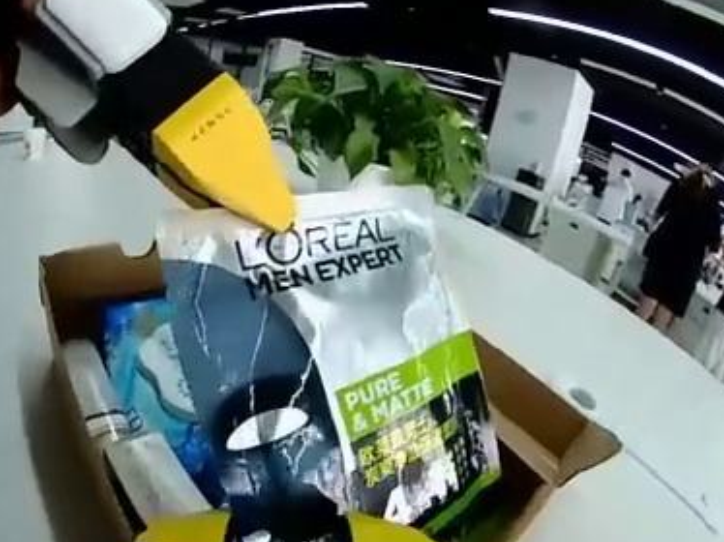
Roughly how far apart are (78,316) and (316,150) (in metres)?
0.48

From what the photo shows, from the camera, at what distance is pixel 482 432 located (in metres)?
0.16

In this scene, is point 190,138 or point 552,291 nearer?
point 190,138

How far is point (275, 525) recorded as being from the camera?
0.10 meters

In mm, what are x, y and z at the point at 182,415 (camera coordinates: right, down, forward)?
(-103, 83, 210)

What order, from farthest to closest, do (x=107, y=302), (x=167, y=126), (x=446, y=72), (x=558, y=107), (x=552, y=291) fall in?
(x=446, y=72) > (x=558, y=107) > (x=552, y=291) > (x=107, y=302) > (x=167, y=126)

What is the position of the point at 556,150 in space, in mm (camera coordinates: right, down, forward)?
(2665, -1666, 4940)

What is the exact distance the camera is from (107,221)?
51.1 cm

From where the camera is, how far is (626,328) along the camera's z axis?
0.72 m

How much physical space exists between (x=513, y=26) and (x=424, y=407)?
565.9cm

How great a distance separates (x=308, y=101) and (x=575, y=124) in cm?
575.5

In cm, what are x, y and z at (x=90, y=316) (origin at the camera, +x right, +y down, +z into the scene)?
(-19.6, 2.9, 24.9)

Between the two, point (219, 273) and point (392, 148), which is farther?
point (392, 148)

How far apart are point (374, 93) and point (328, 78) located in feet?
0.31

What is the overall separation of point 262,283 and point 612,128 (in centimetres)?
735.3

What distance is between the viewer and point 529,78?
16.450ft

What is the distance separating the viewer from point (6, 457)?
6.11 inches

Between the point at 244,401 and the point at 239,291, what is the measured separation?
3.1 cm

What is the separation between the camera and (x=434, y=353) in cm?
15.0

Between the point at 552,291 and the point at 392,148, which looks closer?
the point at 392,148

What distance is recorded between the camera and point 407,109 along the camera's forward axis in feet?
1.94

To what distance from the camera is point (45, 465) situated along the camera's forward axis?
166mm

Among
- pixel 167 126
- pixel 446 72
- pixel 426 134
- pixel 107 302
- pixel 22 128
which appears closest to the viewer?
pixel 167 126
